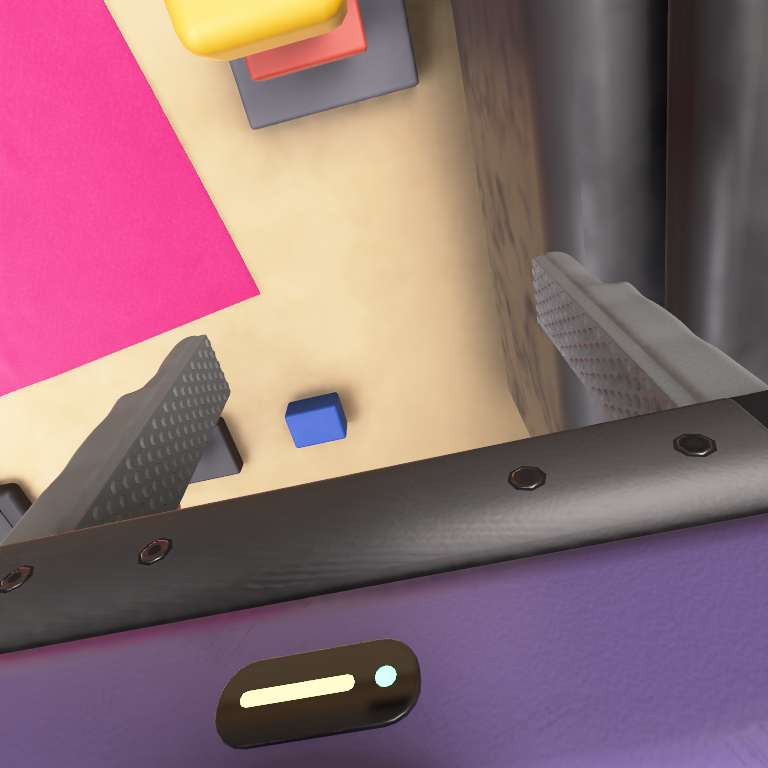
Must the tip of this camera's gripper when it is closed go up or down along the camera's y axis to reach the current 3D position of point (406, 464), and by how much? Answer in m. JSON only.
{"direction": "down", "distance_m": 0.031}

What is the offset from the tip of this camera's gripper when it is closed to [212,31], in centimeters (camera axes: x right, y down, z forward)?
(-4.5, -8.2, -3.0)

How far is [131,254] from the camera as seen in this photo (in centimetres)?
44.7

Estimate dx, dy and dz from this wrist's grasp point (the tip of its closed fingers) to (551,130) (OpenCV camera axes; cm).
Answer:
(7.2, -8.4, 3.4)

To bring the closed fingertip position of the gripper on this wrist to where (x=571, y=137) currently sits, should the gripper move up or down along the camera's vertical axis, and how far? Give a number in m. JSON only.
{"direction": "up", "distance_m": 0.079}

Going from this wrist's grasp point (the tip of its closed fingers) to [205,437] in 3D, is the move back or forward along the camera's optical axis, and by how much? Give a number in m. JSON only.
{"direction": "back", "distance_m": 0.020}

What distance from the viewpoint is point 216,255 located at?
44.9 centimetres

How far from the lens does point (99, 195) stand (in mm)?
424

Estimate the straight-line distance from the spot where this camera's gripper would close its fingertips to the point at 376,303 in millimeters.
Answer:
292

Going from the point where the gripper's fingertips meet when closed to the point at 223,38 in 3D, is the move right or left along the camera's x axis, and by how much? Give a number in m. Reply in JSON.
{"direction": "left", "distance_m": 0.043}

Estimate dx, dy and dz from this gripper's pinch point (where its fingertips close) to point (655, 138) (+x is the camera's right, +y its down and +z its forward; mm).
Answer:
(110, -77, 27)

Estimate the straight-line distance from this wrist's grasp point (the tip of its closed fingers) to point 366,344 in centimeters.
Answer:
30.7

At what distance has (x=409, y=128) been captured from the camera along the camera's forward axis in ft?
1.335

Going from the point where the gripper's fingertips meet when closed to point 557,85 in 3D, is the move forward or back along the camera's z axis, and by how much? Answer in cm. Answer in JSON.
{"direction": "forward", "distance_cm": 2.4}

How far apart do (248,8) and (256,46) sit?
1.6 cm

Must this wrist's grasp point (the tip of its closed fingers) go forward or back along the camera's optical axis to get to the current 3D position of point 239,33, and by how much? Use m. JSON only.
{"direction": "back", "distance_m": 0.029}

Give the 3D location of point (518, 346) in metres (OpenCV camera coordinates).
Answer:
(0.096, -0.027, 0.384)

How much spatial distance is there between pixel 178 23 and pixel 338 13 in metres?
0.046

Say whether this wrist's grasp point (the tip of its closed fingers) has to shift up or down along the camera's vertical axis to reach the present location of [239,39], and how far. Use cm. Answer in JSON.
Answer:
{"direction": "up", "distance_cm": 8.2}
